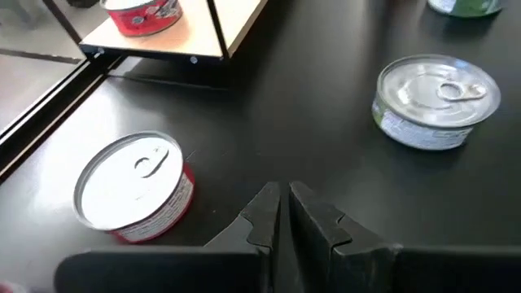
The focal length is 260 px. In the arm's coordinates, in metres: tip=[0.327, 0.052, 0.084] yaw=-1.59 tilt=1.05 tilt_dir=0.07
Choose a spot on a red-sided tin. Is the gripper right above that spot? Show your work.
Red-sided tin: at (133, 187)
Spot straight below the gripper: (297, 260)
Offset right in the picture ≈ -0.112 m
Offset up in the picture ≈ 0.045 m
Picture right, in the arm's axes = (cos(yaw), sin(yaw)) = (cos(-1.59), sin(-1.59)) = (-0.019, -1.000)
Picture up, in the arm's axes = (-sin(yaw), cos(yaw)) = (1.000, -0.019)
Move = offset right × picture right + offset up × picture up = -0.112 × (-0.019, -1.000) + 0.045 × (1.000, -0.019) = (0.047, 0.111) m
Goal = tip + move = (0.327, 0.052) + (0.047, 0.111) = (0.374, 0.163) m
Length of the move = √(0.047² + 0.111²) = 0.121 m
Lined up (within 0.02 m)? 0.121 ≥ 0.02, so no
